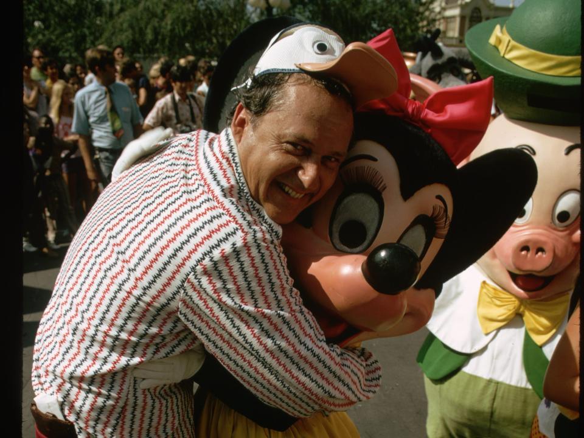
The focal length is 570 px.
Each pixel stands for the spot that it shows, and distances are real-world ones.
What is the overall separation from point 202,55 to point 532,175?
2596cm

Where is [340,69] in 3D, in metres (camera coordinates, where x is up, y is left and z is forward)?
(0.32, -0.10, 1.22)

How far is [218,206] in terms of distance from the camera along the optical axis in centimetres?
112

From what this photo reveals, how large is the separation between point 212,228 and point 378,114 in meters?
0.64

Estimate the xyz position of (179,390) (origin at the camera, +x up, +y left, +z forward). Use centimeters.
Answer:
(-40, 26, 133)

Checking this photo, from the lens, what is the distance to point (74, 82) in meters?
8.33

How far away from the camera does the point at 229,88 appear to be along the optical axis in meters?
1.70

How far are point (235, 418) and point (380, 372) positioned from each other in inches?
15.2

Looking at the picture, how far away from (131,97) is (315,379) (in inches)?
178

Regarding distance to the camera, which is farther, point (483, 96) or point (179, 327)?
point (483, 96)

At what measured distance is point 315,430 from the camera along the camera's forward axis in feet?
5.00

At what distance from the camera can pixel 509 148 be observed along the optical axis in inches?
71.6

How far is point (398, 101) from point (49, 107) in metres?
6.35

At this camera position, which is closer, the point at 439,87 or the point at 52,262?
the point at 439,87

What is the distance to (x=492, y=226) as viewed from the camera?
5.82 ft

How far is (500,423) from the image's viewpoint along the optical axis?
2234 mm

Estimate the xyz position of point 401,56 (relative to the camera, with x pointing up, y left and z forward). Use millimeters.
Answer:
(435, -292, 1533)

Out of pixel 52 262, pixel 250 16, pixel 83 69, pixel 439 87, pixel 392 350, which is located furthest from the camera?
pixel 250 16

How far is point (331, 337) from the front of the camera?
4.52 feet

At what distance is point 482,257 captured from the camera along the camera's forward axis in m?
2.24

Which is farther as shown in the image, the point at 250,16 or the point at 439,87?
the point at 250,16

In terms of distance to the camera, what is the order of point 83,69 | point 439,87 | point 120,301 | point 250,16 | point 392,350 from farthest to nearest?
1. point 250,16
2. point 83,69
3. point 392,350
4. point 439,87
5. point 120,301

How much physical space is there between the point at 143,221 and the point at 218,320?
9.7 inches
